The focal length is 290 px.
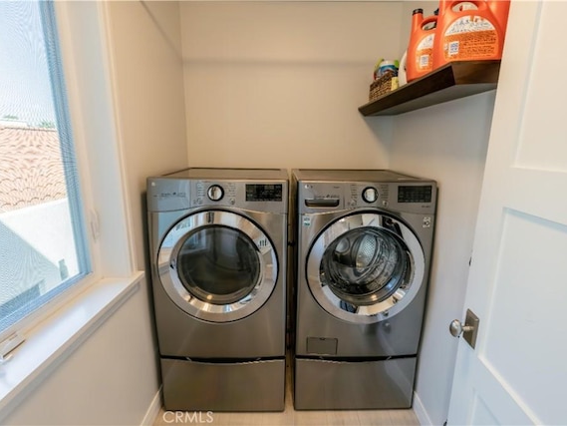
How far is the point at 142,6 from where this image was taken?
1351mm

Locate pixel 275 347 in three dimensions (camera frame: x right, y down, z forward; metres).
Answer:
(-0.04, 0.69, 1.51)

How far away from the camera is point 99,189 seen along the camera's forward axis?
1177 millimetres

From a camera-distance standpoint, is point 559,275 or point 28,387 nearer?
point 559,275

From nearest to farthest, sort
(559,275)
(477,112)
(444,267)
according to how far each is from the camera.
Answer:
(559,275) < (477,112) < (444,267)

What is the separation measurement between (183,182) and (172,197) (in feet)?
0.28

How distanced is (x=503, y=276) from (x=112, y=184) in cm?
135

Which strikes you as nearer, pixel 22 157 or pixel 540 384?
pixel 540 384

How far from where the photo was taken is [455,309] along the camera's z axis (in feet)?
4.02

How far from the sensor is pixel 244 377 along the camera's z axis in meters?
1.55

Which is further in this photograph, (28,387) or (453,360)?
(453,360)

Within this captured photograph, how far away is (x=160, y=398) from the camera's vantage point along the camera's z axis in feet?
5.33

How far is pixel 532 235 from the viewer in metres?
0.65

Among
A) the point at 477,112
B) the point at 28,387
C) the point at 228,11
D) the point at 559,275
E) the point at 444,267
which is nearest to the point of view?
the point at 559,275

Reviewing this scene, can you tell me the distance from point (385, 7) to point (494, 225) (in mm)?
1720

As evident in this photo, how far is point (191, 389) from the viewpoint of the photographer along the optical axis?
157 cm

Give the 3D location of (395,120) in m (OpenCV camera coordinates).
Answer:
(0.75, -0.63, 1.97)

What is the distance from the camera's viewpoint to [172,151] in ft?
5.79

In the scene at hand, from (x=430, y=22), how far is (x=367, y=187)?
0.66 meters

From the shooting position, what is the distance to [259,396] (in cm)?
159

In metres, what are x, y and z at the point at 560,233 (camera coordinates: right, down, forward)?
(0.55, 0.04, 0.58)

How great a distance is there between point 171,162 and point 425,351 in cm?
174

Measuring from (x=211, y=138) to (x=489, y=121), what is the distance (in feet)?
5.23
